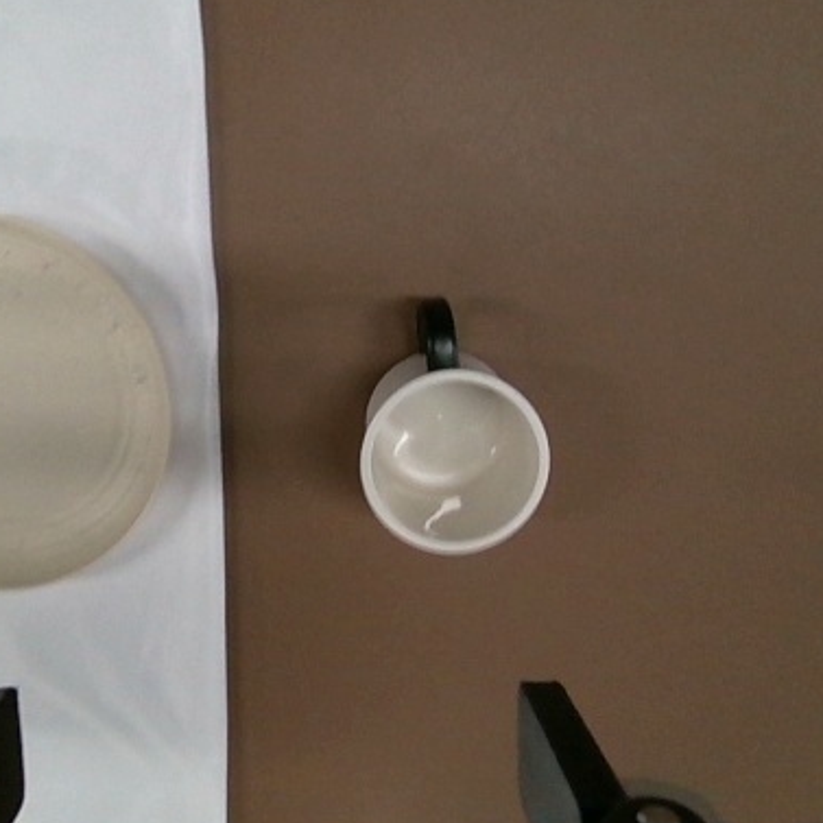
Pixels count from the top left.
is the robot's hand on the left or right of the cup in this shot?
Left
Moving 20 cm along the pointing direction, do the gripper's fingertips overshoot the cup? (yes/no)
No
